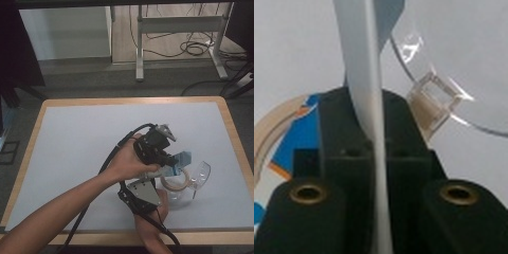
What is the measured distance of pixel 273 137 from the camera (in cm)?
16.7

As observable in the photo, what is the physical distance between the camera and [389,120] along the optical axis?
10.3 cm

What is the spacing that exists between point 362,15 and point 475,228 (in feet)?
0.170

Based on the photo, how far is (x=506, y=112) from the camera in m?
0.166

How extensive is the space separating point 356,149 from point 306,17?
0.235 meters

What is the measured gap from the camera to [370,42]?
9.7 cm

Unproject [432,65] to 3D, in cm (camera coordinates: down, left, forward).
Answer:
(-2.3, -1.9, 17.4)

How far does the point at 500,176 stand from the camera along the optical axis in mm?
296

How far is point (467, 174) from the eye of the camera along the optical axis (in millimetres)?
289

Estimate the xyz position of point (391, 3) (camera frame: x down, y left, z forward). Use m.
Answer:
(-0.034, -0.002, 0.124)

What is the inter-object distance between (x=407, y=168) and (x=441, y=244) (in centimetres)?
2.0

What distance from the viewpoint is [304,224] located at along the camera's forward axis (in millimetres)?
68

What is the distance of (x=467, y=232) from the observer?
69 mm

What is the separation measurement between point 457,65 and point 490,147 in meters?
0.139

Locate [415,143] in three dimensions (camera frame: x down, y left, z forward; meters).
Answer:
(0.003, -0.007, 0.093)

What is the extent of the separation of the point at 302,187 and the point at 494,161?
0.237 meters

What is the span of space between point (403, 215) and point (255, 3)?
250mm

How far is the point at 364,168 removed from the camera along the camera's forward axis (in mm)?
85
